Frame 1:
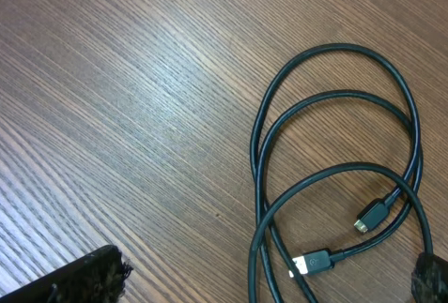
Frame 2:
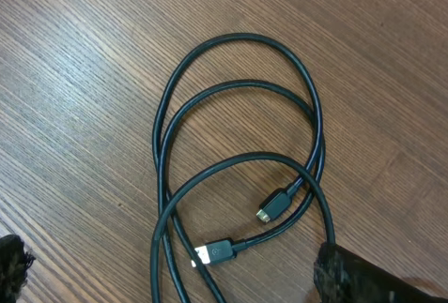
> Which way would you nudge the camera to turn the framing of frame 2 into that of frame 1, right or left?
left
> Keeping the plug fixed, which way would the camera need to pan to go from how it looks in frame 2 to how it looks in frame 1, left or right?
left
